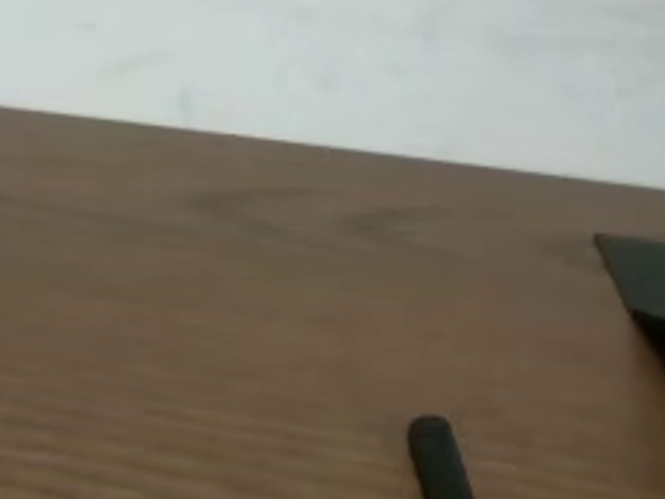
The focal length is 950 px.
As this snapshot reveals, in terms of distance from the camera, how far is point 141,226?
50.1 centimetres

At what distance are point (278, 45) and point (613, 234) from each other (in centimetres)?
23.0

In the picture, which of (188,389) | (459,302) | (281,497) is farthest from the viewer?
(459,302)

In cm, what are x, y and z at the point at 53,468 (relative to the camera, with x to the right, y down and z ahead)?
(-10.2, 8.0, 33.5)

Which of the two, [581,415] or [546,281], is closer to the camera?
[581,415]

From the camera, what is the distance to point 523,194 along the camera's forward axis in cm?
59.9

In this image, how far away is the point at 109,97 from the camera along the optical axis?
60.6 centimetres

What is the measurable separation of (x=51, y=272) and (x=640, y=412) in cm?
27.7

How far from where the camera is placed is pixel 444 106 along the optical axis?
2.000 ft

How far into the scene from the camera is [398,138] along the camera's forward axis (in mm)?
619

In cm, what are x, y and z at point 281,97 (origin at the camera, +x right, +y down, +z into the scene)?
(-3.4, -9.6, 60.6)

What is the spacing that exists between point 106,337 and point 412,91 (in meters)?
0.28

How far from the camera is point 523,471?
375mm

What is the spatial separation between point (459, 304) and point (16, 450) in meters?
0.23

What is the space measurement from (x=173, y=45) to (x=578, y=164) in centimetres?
26.9

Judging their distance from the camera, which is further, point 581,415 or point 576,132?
point 576,132

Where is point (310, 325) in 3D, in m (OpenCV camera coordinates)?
(-0.011, 0.036, 0.443)

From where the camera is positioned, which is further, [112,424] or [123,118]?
[123,118]

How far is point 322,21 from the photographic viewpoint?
58.4 centimetres

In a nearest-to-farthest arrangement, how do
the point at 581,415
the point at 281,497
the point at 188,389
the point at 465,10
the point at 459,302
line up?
1. the point at 281,497
2. the point at 188,389
3. the point at 581,415
4. the point at 459,302
5. the point at 465,10

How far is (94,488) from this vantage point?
330 millimetres

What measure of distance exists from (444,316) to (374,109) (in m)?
0.19

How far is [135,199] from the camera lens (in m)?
0.53
